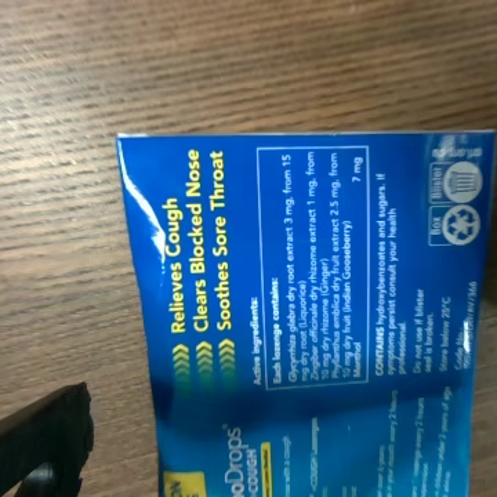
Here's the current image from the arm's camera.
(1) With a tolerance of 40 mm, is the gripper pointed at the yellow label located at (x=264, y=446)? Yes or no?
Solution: Yes
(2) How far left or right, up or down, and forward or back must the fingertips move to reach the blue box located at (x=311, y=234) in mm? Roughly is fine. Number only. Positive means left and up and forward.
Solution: -1, +33, +18
